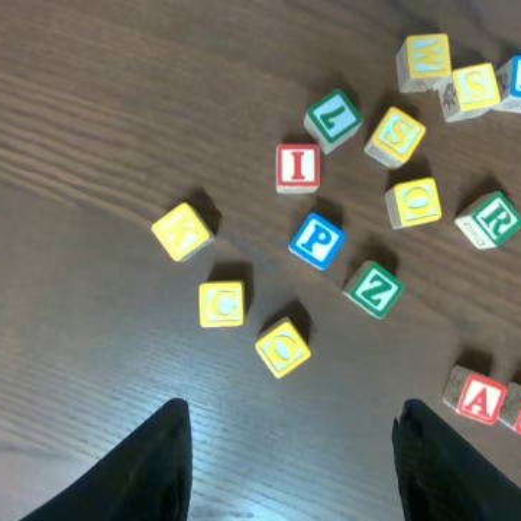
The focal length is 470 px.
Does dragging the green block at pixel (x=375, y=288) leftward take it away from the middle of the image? no
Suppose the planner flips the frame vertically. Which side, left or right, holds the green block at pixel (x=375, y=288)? right
